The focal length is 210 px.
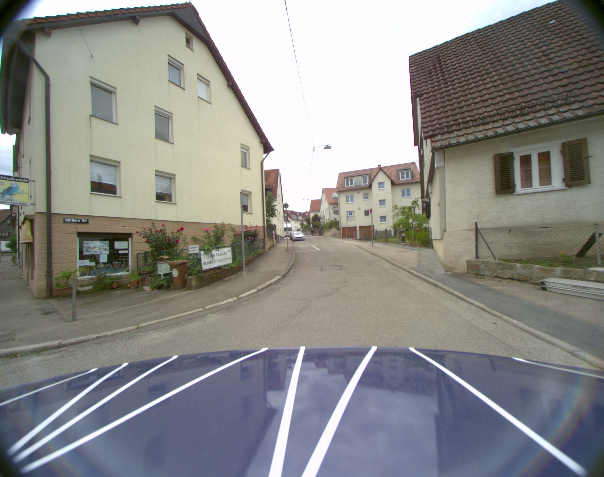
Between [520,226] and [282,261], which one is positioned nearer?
[520,226]

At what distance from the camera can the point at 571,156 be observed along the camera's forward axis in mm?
5160

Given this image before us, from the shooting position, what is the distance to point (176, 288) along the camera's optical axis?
6.79 m

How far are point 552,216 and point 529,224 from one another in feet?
1.48

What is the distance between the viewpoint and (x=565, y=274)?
14.7 ft

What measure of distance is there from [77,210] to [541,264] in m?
14.3

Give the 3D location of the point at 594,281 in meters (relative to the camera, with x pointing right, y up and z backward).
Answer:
(5.48, -0.76, -3.99)

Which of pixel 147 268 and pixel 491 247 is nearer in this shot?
pixel 491 247

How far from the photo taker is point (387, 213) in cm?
3289

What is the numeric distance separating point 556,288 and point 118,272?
45.4ft

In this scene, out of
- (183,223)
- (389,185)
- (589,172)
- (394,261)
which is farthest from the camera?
(389,185)

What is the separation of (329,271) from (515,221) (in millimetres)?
5783

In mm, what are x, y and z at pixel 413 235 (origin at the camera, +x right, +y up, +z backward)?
(7310, 372, -13998)

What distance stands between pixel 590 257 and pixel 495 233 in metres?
1.77

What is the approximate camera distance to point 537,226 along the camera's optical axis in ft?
18.0

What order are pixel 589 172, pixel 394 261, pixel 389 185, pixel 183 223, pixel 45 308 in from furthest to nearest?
pixel 389 185
pixel 183 223
pixel 394 261
pixel 45 308
pixel 589 172

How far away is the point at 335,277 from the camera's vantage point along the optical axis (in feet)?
24.8

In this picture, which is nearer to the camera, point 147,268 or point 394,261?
point 147,268

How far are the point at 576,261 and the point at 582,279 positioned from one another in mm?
1355

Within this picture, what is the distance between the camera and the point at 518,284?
499cm

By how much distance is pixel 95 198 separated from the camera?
26.3 ft

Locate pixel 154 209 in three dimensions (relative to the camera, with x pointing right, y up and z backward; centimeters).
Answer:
(-673, 142, -959)

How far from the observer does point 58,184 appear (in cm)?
728
